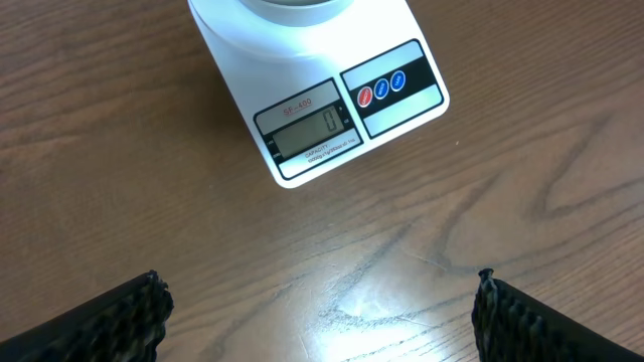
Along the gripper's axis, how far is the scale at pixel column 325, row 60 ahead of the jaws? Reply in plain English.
19 cm along the approach axis.
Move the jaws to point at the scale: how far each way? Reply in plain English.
Move the gripper 0 cm to the right and 5 cm up.
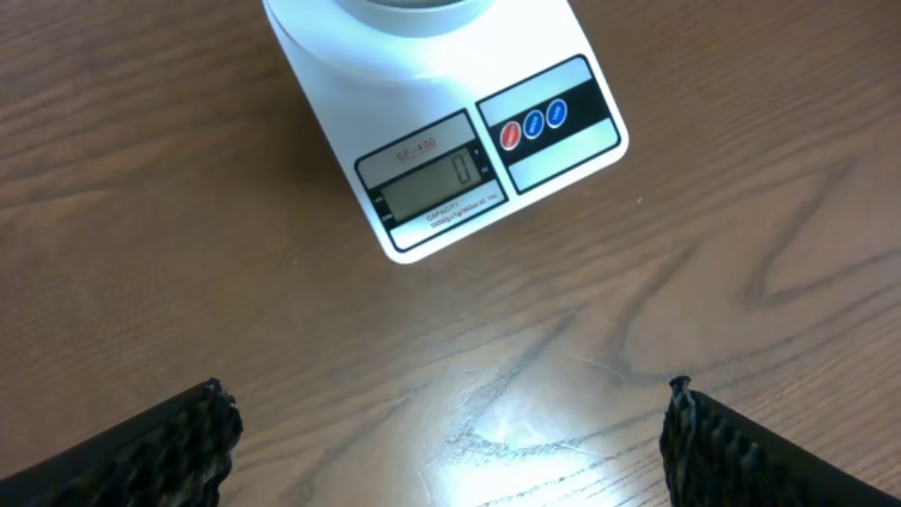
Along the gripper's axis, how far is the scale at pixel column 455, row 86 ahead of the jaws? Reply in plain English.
19 cm along the approach axis.
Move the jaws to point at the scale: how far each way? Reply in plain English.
Move the gripper 0 cm to the right and 4 cm up.
